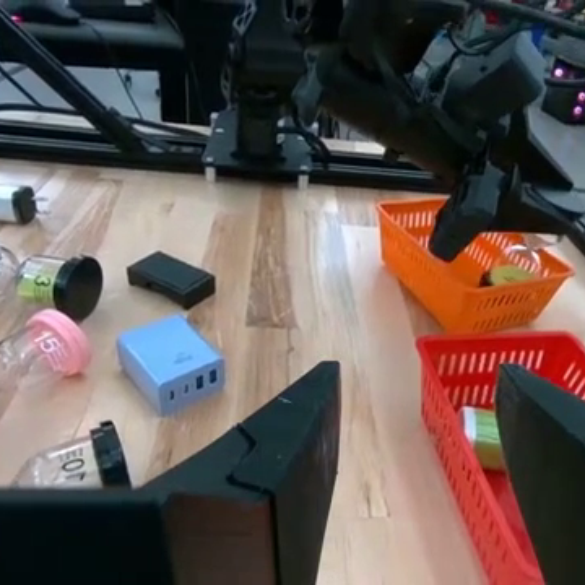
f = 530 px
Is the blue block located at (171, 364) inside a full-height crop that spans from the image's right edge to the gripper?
no

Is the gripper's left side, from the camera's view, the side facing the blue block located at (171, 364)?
yes

